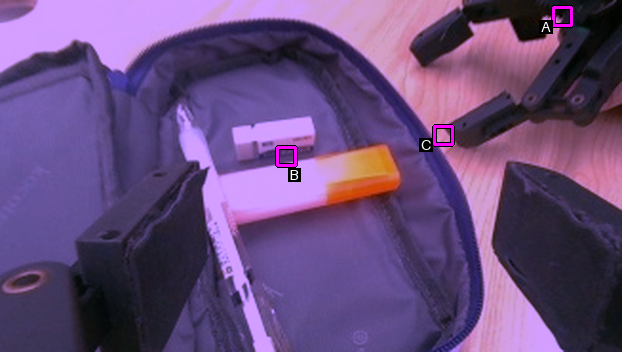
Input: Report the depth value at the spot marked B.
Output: Maybe 232 millimetres.
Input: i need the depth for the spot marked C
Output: 260 millimetres.
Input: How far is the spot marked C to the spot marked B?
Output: Close to 103 millimetres.
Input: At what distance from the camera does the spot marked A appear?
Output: 240 millimetres from the camera.
